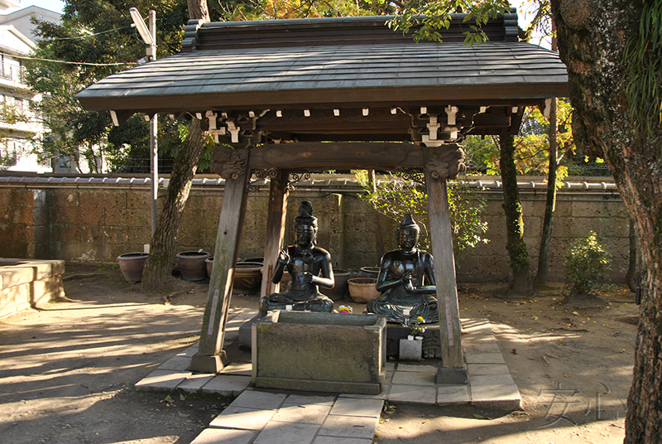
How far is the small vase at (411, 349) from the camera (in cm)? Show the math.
Edge pixels: (399, 349), (422, 349)
True span ≈ 27.5 cm
Apparent span = 422 - 399 = 23 px
Focal length ≈ 460 px
Distance from the camera = focal length × true span / apparent span = 460 × 27.5 / 23 = 550.0 cm
